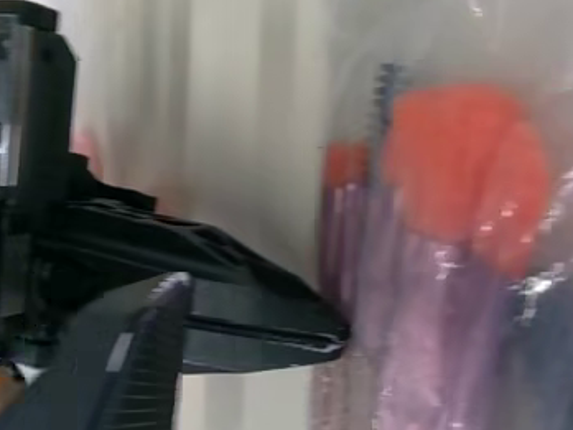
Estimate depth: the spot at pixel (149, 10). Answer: ~19 cm
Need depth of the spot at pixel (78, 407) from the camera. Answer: ~6 cm
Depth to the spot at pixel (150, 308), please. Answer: ~8 cm
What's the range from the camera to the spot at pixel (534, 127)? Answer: ~9 cm
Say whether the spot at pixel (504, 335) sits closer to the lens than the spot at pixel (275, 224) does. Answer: yes
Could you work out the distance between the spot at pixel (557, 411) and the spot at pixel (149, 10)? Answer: ~16 cm
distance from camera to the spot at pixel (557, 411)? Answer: ~8 cm
